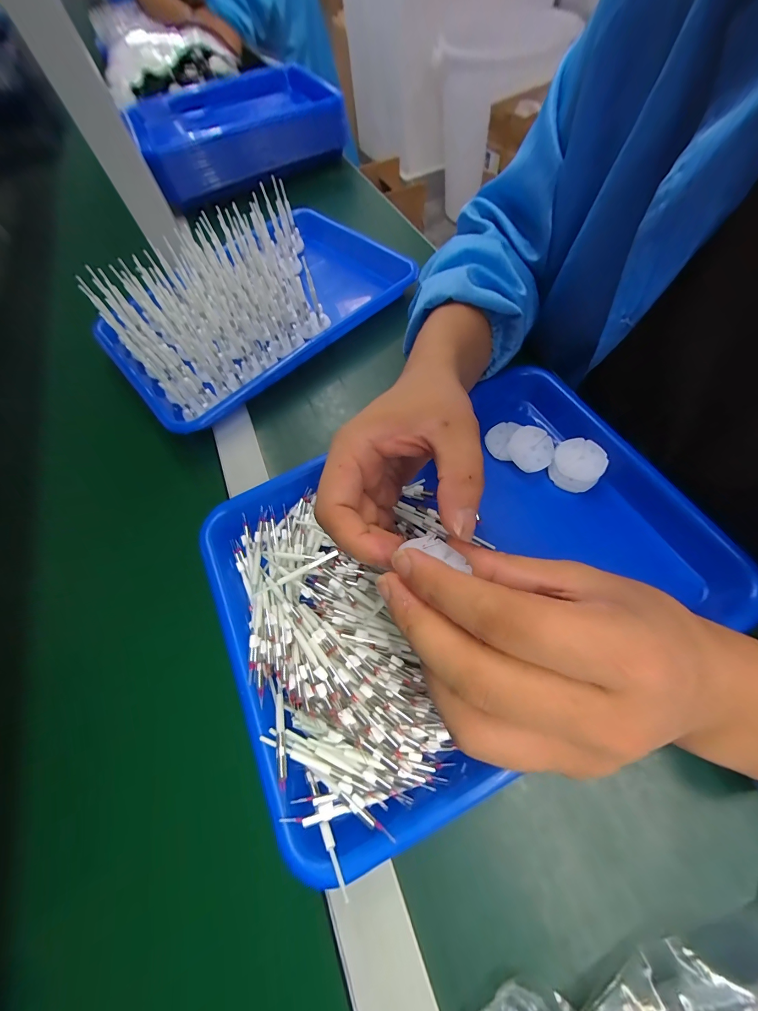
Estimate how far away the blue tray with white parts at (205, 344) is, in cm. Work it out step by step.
Endpoints: (151, 411), (392, 249)
Physical size ≈ 33.2 cm
Apparent size = sqrt((392 - 151)^2 + (411 - 249)^2) = 290 px
Focal length ≈ 350 px
Distance = focal length * physical size / apparent size = 350 * 33.2 / 290 = 40.1 cm
